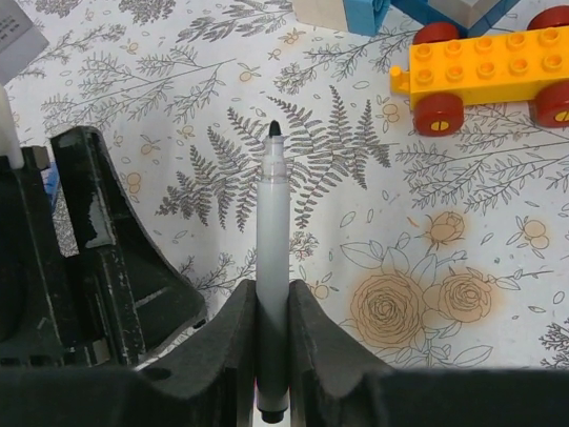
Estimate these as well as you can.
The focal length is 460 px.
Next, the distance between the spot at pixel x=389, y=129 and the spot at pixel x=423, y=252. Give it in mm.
81 millimetres
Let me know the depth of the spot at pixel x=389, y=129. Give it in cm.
28.6 centimetres
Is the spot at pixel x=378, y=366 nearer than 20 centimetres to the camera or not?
yes
